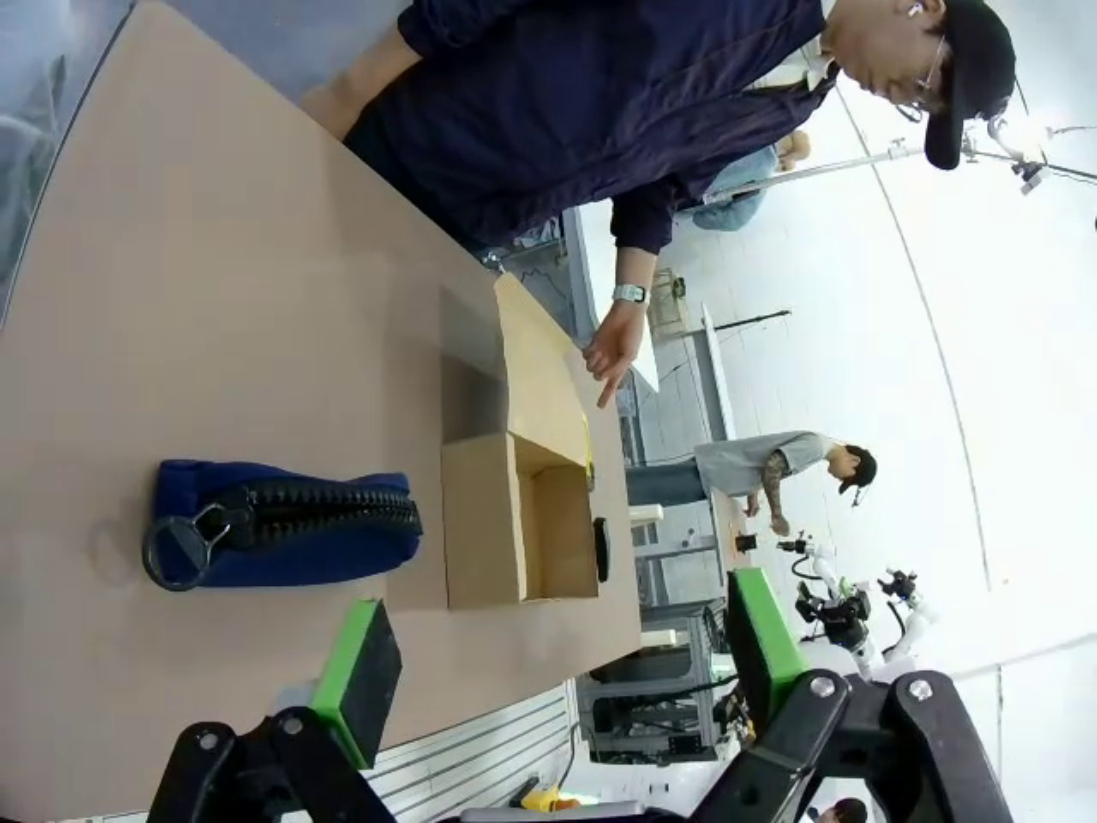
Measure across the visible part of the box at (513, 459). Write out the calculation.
Actual size ≈ 36.3 cm
Edges: (500, 280), (524, 602)
Size in pixels = √((524 - 500)² + (602 - 280)²) = 323 px
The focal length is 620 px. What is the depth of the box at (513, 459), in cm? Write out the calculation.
Distance from the camera = focal length · actual size / size in pixels = 620 · 36.3 / 323 = 69.7 cm
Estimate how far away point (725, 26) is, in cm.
58.8
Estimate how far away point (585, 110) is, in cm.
67.0
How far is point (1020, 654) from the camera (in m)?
3.06
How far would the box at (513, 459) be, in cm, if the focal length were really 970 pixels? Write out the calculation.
Distance from the camera = focal length · actual size / size in pixels = 970 · 36.3 / 323 = 109.0 cm
